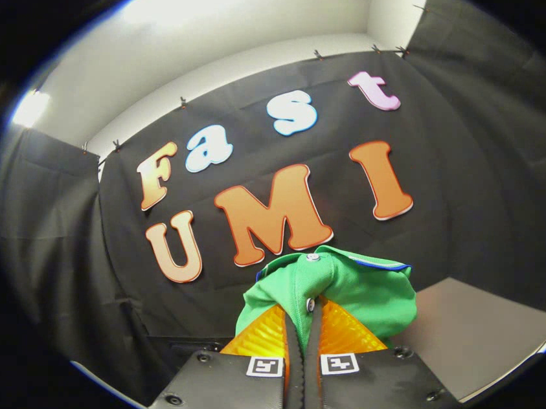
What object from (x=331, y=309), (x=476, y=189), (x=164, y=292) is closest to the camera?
(x=331, y=309)

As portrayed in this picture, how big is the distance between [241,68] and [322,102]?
950 mm

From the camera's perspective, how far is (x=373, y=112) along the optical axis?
0.682 metres

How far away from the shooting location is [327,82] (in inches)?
29.77

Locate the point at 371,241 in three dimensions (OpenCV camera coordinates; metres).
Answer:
(0.303, 0.132, 0.599)

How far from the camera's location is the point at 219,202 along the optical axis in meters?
0.742

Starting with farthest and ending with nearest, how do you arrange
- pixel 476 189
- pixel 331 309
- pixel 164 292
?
pixel 164 292, pixel 476 189, pixel 331 309

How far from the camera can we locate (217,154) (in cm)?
80.3

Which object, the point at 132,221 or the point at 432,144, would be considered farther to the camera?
the point at 132,221

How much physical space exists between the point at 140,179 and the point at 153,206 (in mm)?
201

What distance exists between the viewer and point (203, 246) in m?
0.745

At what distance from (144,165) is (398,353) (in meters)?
1.146

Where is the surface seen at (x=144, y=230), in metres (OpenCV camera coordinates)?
(-0.591, 0.126, 0.838)

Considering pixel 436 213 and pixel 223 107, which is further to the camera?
pixel 223 107

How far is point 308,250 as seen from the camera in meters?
0.635

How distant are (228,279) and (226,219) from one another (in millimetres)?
243

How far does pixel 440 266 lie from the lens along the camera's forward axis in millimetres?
512

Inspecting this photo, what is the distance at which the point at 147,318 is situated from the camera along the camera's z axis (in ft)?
2.484

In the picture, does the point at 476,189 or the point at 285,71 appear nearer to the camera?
the point at 476,189

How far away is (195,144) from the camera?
848 mm

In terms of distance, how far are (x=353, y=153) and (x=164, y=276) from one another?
919 millimetres

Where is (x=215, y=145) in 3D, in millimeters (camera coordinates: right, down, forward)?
(-240, -273, 818)

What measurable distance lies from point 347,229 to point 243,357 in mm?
615
